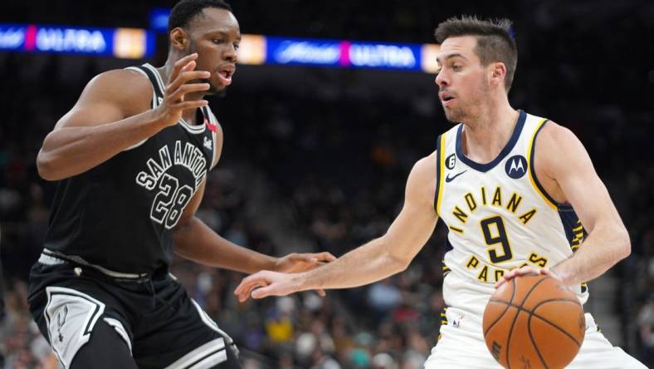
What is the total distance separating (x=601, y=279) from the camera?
16281 mm

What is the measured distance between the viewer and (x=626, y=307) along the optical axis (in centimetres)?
1470

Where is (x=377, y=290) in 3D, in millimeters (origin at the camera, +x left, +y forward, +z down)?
(-800, 13844, 1686)

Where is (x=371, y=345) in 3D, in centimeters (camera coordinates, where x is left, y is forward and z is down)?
(-65, 1266, 234)

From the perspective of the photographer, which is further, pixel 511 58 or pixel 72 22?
pixel 72 22

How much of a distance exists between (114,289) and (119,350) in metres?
0.38

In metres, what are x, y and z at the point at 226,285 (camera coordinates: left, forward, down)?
(1.48, 12.75, 1.48)

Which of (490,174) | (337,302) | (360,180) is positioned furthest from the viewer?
(360,180)

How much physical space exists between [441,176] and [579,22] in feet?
55.8

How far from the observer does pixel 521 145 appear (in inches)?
166

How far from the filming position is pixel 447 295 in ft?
14.5

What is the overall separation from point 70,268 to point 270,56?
1231 cm

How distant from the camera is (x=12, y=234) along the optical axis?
12797 millimetres

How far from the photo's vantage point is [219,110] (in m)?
17.7

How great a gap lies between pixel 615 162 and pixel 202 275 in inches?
383

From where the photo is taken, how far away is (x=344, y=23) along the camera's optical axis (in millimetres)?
17312

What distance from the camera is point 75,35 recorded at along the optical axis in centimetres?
1539

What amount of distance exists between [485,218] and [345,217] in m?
11.6

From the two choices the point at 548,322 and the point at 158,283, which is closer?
the point at 548,322

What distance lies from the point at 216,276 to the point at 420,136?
7488 millimetres

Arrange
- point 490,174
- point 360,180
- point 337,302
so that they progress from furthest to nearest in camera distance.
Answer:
point 360,180 > point 337,302 > point 490,174

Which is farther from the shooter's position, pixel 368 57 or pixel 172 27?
pixel 368 57

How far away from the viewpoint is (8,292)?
11320mm
